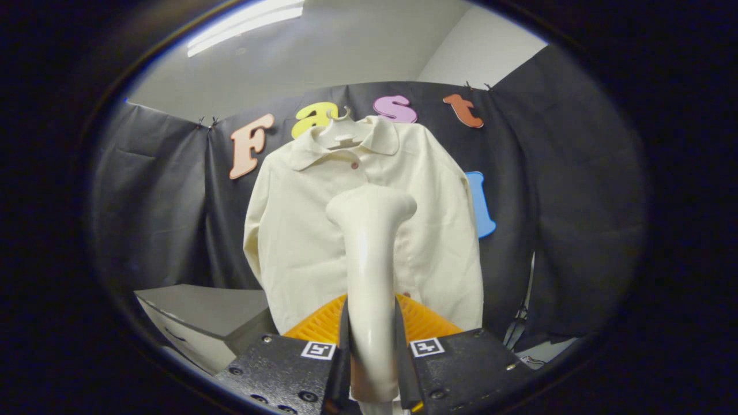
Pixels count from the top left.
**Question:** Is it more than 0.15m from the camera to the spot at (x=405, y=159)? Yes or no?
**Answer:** Yes

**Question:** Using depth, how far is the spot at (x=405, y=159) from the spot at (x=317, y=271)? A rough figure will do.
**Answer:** ~0.29m

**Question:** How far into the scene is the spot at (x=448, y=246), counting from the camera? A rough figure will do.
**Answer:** ~0.31m

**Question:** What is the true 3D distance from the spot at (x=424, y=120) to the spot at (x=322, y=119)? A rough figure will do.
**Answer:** ~0.45m

